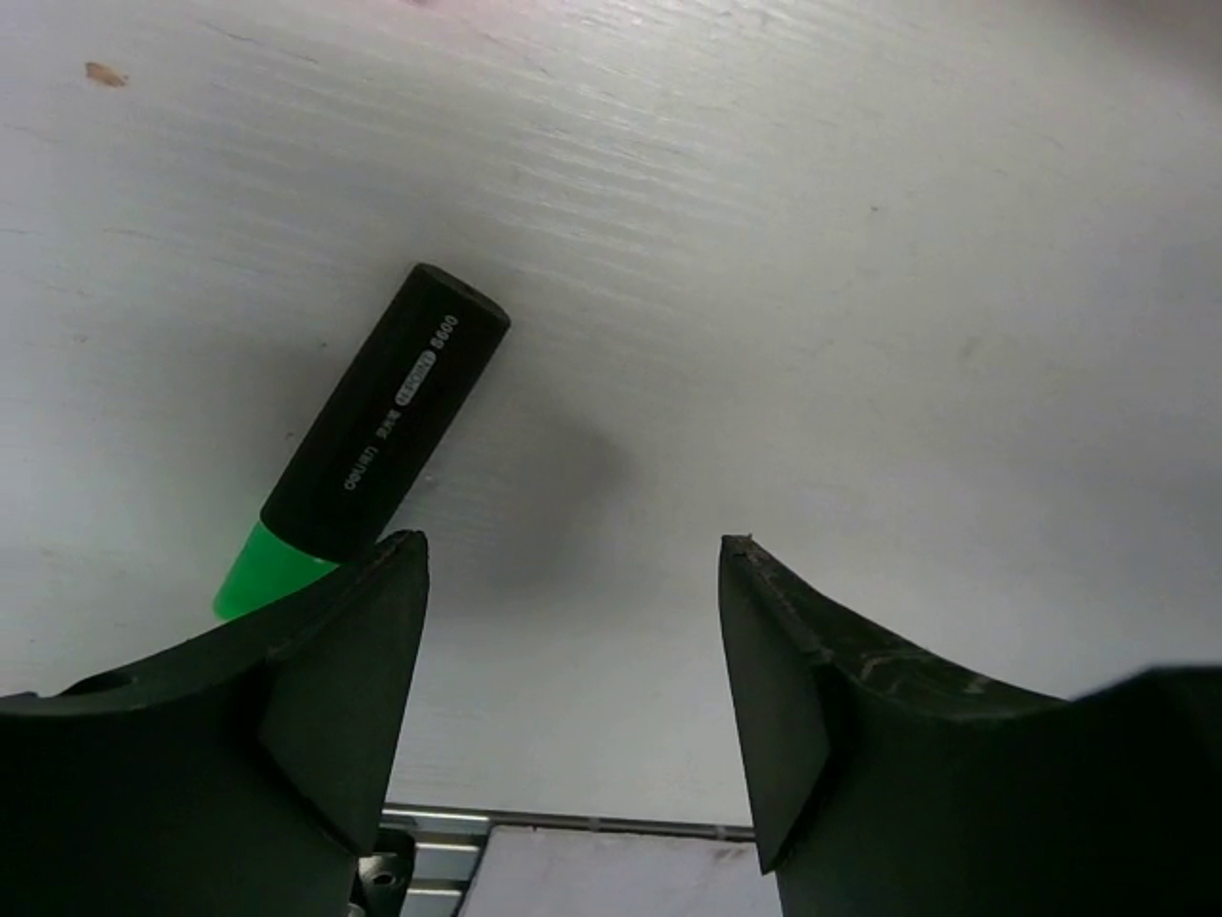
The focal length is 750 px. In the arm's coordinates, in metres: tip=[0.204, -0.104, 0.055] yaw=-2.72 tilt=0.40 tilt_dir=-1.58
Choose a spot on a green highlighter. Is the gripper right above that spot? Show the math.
Green highlighter: pixel (409, 381)
Spot straight below the gripper: (545, 439)
Offset right in the picture ≈ -0.031 m
Offset up in the picture ≈ 0.024 m
Picture right, in the arm's axes = (cos(yaw), sin(yaw)) = (cos(-2.72), sin(-2.72)) = (-0.912, -0.409)
Picture up, in the arm's axes = (-sin(yaw), cos(yaw)) = (0.409, -0.912)
Move = offset right × picture right + offset up × picture up = -0.031 × (-0.912, -0.409) + 0.024 × (0.409, -0.912) = (0.038, -0.009) m
Goal = tip + move = (0.204, -0.104) + (0.038, -0.009) = (0.242, -0.113) m
Length of the move = √(0.038² + (-0.009)²) = 0.039 m
Lined up (within 0.02 m)? 0.039 ≥ 0.02, so no
